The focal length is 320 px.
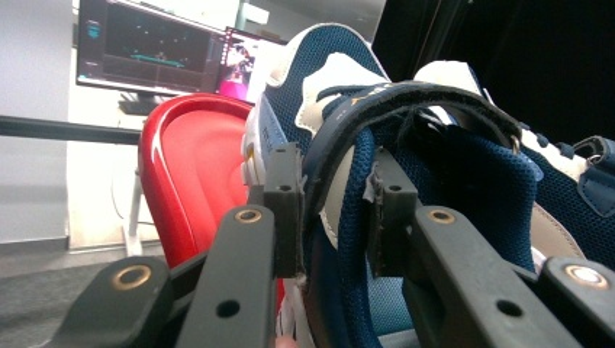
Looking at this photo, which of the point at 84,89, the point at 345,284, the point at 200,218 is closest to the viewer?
the point at 345,284

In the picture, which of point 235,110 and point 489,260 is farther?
point 235,110

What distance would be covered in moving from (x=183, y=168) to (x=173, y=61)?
141.9 centimetres

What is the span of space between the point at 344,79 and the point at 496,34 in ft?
4.532

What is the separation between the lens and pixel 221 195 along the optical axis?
8.73 inches

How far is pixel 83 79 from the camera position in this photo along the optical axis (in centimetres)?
122.5

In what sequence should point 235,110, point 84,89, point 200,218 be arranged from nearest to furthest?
point 200,218, point 235,110, point 84,89

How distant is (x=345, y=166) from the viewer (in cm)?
9.3

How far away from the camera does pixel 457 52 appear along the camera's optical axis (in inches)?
52.92

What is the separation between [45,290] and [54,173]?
1.554 feet

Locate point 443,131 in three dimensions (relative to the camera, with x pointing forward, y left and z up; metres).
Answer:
(0.121, -0.053, 0.016)

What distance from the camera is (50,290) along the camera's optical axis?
1253mm

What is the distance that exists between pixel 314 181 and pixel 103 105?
4.979 ft

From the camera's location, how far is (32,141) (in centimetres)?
120.8

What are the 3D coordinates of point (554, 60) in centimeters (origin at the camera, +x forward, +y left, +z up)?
(107.0, -85.6, 39.0)

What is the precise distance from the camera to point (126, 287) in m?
0.056

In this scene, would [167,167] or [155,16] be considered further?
[155,16]

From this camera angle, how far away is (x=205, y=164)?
0.229 meters

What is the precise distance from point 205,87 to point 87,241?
3.166ft

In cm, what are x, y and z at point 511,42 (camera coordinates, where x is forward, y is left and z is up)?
(117.9, -77.8, 49.5)

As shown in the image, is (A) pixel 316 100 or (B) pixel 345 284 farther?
(A) pixel 316 100

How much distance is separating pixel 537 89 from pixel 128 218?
6.329ft

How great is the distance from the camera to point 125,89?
4.421 feet
